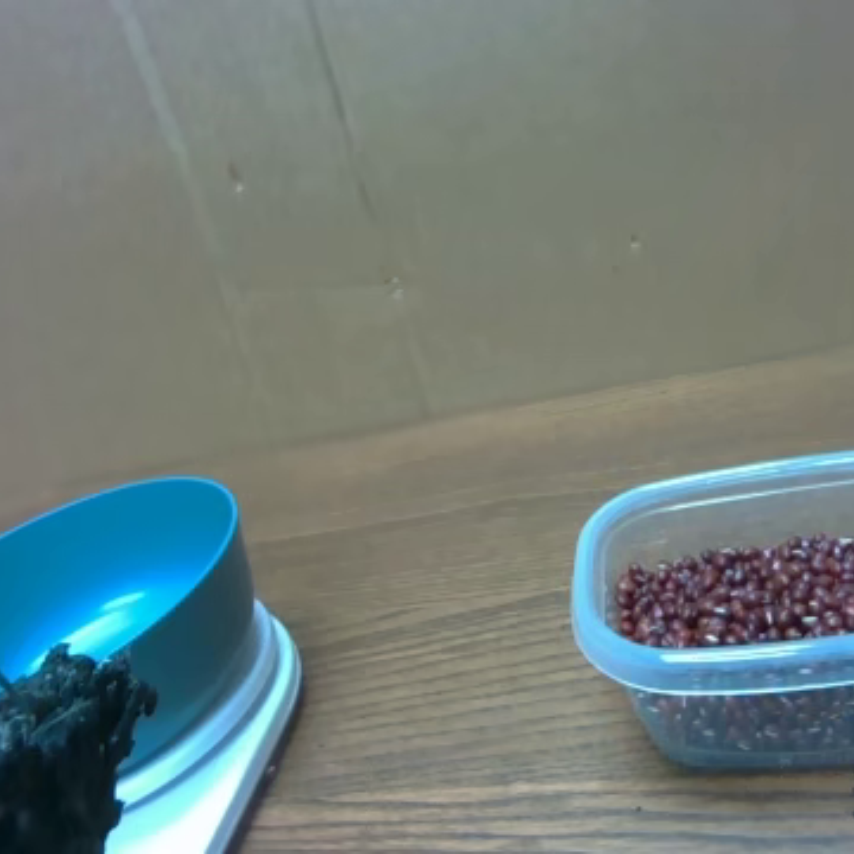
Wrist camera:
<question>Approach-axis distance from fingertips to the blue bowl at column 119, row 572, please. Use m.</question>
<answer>0.264 m forward.</answer>
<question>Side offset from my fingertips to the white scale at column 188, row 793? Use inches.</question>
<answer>It comes to 5.2 in to the left.</answer>
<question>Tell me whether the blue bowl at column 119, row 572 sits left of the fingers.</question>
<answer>yes</answer>
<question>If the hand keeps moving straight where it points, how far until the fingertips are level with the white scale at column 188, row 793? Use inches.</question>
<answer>Around 5.8 in forward.</answer>
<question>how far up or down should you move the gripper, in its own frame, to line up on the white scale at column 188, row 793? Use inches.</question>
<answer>Move the gripper 7.7 in down.</answer>
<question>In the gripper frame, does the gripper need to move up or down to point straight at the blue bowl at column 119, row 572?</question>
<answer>It's down in the gripper's frame.</answer>
